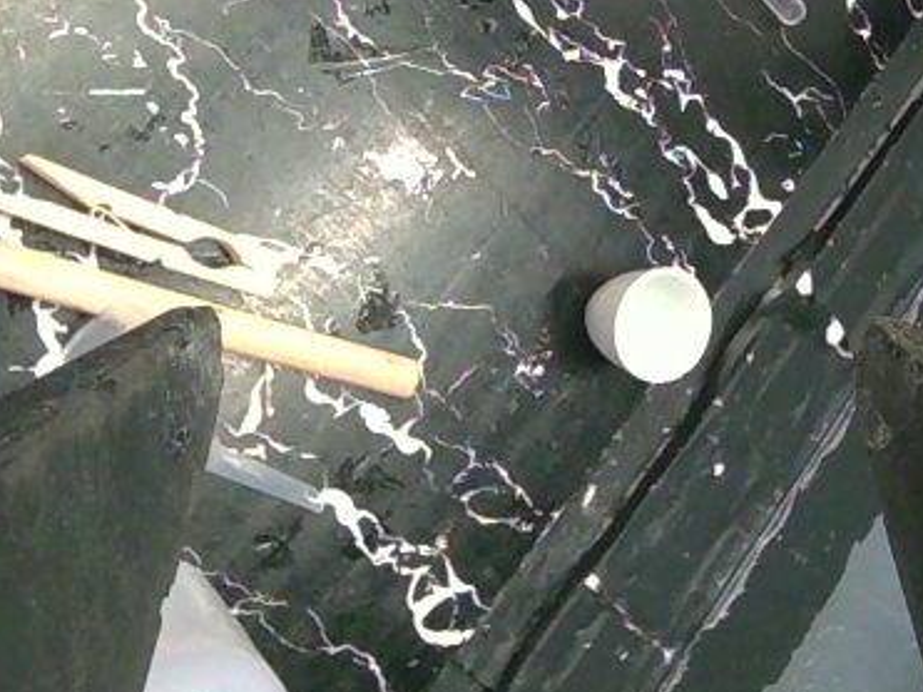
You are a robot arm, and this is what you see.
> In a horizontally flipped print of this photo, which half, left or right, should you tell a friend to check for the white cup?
Left.
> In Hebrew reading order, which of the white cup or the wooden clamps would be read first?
The white cup.
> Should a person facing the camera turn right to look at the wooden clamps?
Yes.
